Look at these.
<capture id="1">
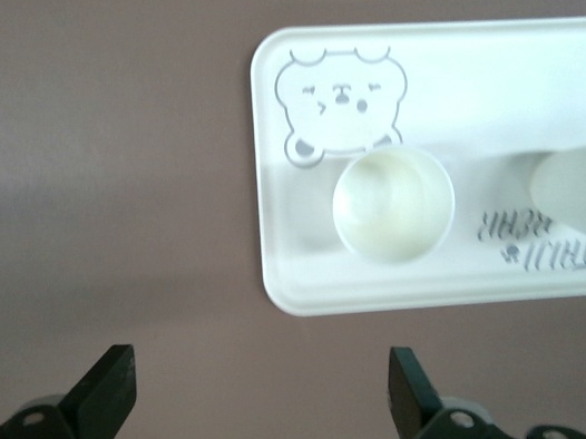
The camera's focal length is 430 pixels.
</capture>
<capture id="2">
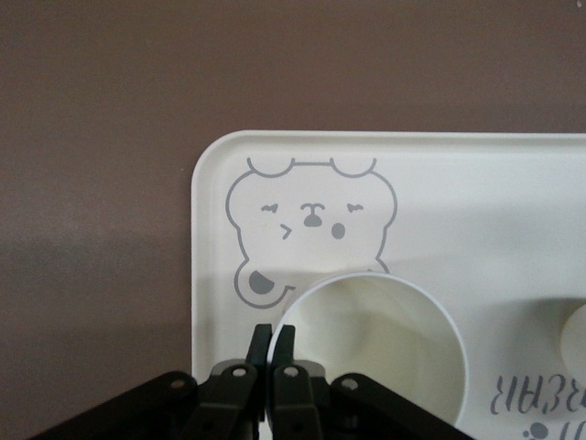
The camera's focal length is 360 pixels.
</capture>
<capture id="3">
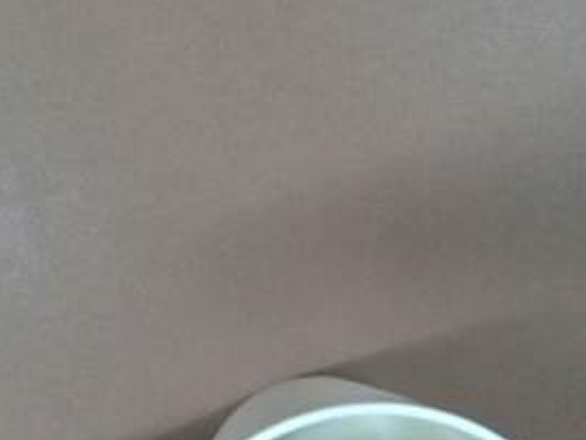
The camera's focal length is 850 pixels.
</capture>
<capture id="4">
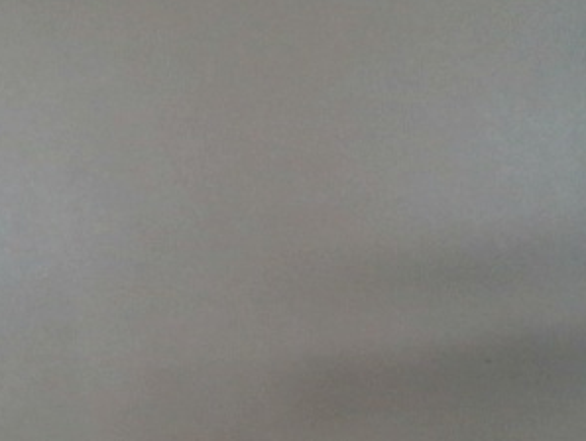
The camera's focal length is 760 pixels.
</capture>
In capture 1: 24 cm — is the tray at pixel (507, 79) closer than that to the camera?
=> No
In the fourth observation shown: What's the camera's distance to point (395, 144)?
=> 53.8 cm
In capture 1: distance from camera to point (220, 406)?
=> 37.0 cm
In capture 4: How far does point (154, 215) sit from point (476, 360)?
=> 24.5 cm
